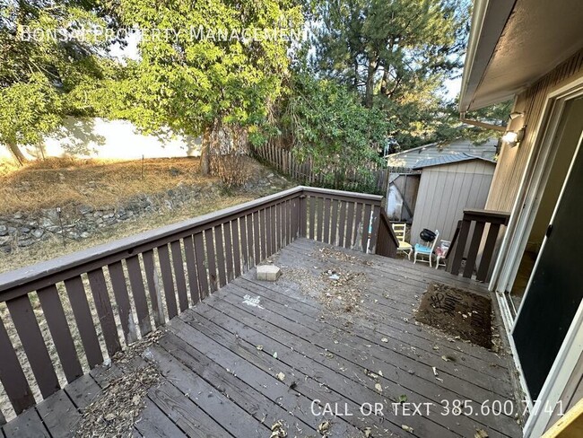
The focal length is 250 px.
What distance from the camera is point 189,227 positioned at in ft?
7.09

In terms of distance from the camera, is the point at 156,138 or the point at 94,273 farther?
the point at 156,138

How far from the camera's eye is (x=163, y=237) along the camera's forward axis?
6.49 ft

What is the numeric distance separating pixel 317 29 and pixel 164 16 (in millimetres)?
7163

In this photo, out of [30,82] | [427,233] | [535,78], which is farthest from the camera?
[427,233]

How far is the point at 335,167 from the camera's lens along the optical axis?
7.20m

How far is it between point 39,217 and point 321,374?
5.51 meters

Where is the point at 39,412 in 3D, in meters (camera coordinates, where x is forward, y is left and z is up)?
(1.41, 1.42, -1.09)

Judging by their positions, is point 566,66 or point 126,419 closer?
point 126,419

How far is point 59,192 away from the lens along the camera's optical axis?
4.92 m

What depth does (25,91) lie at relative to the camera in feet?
13.3

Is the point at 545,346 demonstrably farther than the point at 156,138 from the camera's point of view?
No

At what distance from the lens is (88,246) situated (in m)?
4.40

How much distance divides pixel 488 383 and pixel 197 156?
9159 mm

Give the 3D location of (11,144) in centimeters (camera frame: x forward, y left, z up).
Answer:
(503, 564, 151)

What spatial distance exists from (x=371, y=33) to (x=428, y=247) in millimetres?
7749

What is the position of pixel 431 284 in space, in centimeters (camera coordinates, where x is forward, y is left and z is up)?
(271, -152, -70)

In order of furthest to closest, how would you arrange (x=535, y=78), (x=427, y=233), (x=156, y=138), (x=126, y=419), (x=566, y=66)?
(x=156, y=138)
(x=427, y=233)
(x=535, y=78)
(x=566, y=66)
(x=126, y=419)

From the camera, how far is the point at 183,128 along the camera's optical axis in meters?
6.49

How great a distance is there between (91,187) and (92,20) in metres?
3.14

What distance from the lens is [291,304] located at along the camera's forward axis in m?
2.38

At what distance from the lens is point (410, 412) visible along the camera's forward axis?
4.79 ft

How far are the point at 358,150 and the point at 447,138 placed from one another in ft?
22.9
